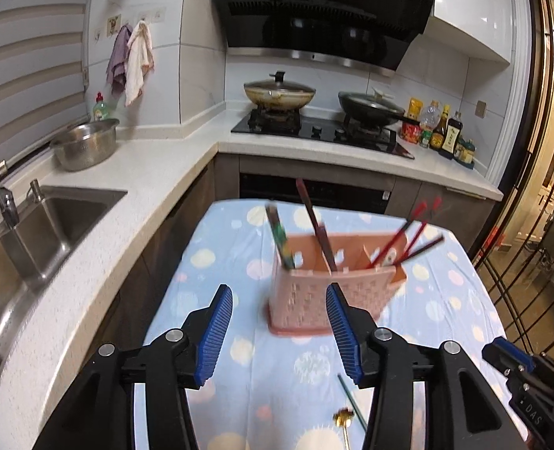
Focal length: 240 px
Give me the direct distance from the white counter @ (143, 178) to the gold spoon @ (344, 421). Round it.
That's roughly 0.64 m.
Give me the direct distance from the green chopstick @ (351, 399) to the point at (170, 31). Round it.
That's roughly 1.03 m.
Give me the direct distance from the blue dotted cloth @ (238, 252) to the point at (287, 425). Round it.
That's roughly 0.31 m.
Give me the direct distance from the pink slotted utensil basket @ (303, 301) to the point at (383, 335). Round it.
That's roughly 0.21 m.
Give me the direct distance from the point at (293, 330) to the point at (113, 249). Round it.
That's roughly 0.32 m.
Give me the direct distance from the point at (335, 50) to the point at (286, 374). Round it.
That's roughly 1.29 m.
